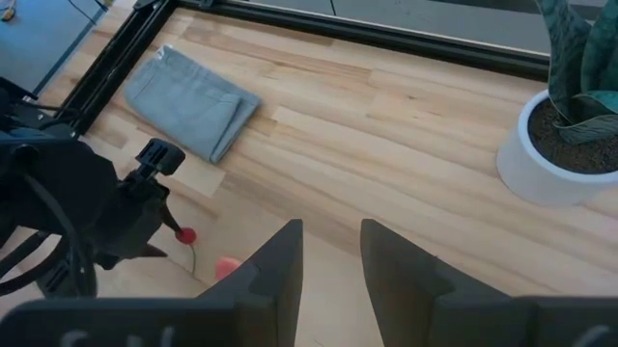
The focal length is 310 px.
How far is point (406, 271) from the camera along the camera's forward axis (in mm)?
70

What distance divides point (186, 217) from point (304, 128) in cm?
20.1

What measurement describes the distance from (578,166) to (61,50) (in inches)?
118.46

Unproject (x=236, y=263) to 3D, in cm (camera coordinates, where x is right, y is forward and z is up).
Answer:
(-8.4, 37.5, -10.6)

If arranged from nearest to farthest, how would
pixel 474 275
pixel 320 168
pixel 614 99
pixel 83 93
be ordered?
pixel 614 99, pixel 474 275, pixel 320 168, pixel 83 93

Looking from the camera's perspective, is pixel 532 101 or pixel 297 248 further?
pixel 532 101

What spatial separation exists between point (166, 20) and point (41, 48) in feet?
8.422

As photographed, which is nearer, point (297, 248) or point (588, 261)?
point (297, 248)

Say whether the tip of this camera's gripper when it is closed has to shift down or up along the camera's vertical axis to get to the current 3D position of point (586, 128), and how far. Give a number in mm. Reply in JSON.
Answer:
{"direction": "up", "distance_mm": 52}

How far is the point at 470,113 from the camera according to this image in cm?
36.9

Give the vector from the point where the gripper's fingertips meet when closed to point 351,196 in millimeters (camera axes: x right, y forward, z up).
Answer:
(42, 265, -6)

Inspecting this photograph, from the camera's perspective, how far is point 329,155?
40.1cm

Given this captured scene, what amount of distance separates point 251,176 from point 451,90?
0.912 ft

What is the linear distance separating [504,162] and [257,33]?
1.365 feet

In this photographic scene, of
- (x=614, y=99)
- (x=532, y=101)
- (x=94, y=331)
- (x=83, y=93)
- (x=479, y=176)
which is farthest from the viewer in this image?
(x=83, y=93)

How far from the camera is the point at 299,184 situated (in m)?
0.398

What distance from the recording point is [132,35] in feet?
1.947

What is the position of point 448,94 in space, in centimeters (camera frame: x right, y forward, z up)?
(17.6, 38.5, 10.0)

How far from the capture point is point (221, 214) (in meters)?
0.414

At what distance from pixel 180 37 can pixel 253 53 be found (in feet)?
0.566

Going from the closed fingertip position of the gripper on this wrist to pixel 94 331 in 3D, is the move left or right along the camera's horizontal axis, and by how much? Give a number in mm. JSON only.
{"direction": "left", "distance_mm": 35}

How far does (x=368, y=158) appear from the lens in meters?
0.385

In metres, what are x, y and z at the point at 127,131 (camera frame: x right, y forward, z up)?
(-0.299, 0.522, 0.074)

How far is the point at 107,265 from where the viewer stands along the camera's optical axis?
0.306 meters

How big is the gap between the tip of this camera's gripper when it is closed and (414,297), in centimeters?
4.5

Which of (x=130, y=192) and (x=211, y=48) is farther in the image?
(x=211, y=48)

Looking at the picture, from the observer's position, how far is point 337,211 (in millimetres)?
372
